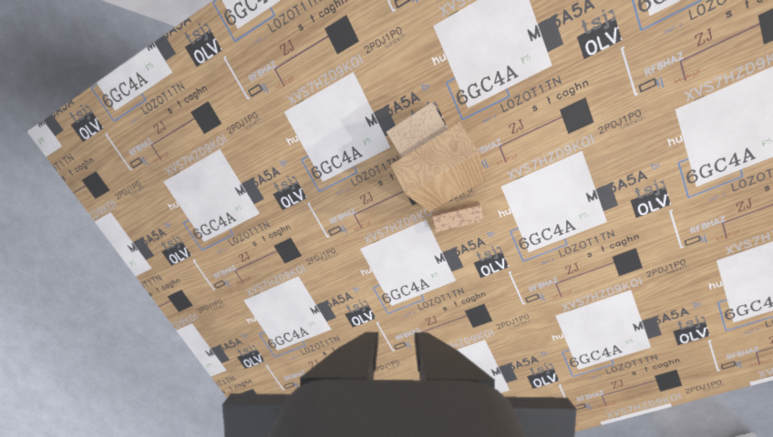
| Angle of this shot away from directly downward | 18 deg |
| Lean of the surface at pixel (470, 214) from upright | 90 deg |
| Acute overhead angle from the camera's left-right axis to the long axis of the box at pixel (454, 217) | 16 deg |
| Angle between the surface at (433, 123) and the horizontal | 0 deg |
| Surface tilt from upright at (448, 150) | 60 deg |
